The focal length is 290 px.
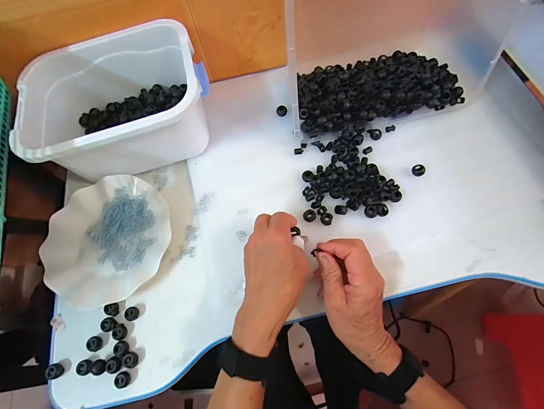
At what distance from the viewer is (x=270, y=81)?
53.6 centimetres

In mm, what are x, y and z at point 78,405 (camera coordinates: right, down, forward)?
(-234, 242, 351)

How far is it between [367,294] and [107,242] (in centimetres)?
36.5

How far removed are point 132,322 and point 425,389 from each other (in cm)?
35.9

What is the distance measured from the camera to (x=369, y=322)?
317 mm

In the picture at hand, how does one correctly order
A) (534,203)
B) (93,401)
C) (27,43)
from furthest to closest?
(27,43) → (534,203) → (93,401)

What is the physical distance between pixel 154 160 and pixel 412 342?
3.031 feet

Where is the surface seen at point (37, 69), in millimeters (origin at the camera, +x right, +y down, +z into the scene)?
(-343, -197, 427)

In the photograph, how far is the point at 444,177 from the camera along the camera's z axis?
44.1 centimetres

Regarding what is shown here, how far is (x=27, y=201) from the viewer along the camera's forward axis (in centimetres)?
79.0

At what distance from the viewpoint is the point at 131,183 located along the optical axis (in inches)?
17.65

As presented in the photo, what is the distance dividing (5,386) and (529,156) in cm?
98.8

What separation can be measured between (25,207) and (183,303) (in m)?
0.68

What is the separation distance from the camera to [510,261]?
1.262 ft

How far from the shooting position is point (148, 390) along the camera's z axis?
1.159 feet

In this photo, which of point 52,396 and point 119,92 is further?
point 119,92

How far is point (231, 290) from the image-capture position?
0.39 metres

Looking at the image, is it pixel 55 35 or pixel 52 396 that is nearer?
pixel 52 396

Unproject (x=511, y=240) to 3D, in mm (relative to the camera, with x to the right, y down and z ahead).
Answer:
(326, 49, 397)

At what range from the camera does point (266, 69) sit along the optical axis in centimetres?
55.5

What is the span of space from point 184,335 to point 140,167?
26.6cm

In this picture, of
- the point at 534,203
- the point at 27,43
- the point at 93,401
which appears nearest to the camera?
the point at 93,401

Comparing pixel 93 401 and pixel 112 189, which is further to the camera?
pixel 112 189
